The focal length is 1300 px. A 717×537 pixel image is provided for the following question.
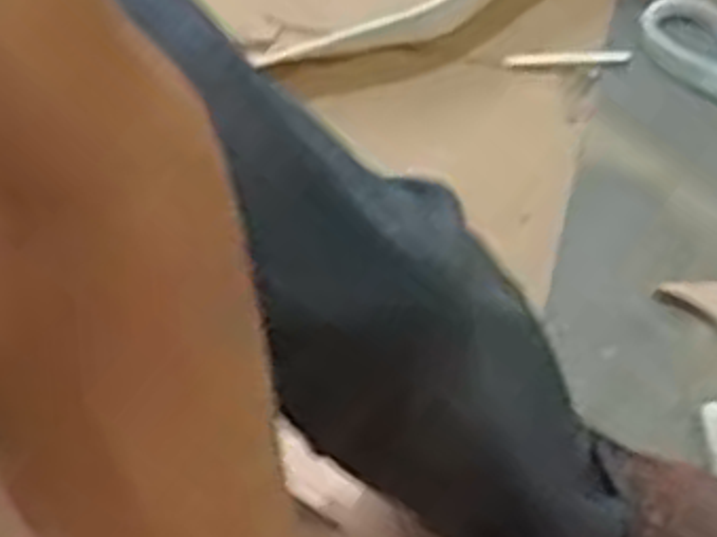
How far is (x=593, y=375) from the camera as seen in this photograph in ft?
3.257

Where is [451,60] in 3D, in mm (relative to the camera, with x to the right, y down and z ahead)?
(88, -189, 1199)

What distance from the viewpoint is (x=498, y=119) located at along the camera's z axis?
44.71 inches

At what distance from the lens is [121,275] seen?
0.989ft

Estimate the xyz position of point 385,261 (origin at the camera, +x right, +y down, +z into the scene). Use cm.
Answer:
(1.1, -0.3, 48.9)

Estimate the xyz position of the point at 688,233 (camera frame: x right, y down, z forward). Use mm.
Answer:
(276, -30, 1062)

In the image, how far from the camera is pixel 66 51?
0.269 metres

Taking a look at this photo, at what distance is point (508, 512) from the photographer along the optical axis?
0.750 meters

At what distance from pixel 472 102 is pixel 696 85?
0.207 meters

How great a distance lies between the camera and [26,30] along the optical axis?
263 mm

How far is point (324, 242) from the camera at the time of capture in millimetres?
494

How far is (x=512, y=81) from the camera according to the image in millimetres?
1155

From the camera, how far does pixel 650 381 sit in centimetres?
100.3
